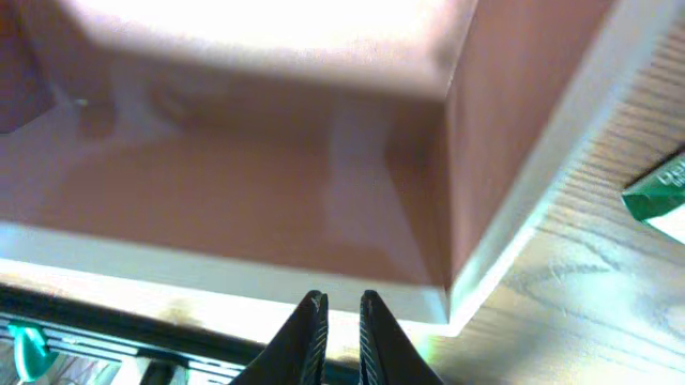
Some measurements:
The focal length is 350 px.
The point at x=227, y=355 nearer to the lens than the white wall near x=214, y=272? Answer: No.
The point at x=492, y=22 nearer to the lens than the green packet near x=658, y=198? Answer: Yes.
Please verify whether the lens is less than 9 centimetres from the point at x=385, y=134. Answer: No.
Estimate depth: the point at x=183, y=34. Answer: Approximately 14.7 centimetres.
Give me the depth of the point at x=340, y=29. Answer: Approximately 14.1 centimetres.
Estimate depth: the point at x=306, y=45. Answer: Approximately 14.6 centimetres.
